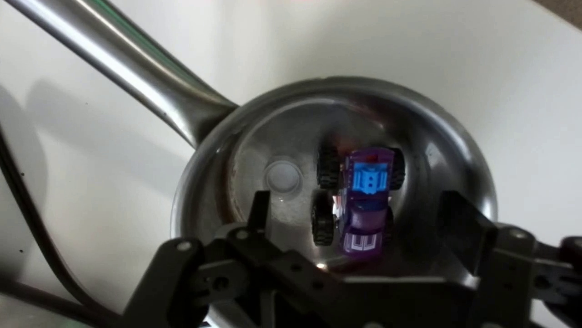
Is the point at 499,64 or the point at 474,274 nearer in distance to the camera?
the point at 474,274

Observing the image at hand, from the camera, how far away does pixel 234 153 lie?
22.5 cm

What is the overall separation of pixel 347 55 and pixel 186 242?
15.0cm

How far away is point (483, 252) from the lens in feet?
0.412

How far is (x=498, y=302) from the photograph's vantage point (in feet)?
0.252

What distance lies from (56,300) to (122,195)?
9.0 cm

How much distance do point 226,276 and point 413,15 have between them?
7.05 inches

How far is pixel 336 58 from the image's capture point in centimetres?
20.6

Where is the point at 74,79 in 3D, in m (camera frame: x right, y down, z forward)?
(-0.137, -0.054, 0.210)

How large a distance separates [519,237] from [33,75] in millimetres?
271

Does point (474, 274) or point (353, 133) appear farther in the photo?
point (353, 133)

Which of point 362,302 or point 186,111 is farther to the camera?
point 186,111

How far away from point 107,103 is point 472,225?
217 mm

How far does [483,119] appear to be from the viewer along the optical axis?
0.716 ft

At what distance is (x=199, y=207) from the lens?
0.583 feet

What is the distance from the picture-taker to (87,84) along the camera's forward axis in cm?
21.1

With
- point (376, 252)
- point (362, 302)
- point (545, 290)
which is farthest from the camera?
point (376, 252)

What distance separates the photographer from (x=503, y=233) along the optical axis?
0.385ft

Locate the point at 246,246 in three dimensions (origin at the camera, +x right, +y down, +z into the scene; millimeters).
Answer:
(-15, 27, 110)

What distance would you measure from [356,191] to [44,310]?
224 millimetres

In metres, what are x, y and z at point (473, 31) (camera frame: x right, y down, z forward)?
(0.109, -0.081, 0.201)

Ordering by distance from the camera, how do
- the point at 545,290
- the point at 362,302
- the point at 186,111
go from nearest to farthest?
the point at 362,302 < the point at 545,290 < the point at 186,111

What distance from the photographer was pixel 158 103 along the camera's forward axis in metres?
0.140
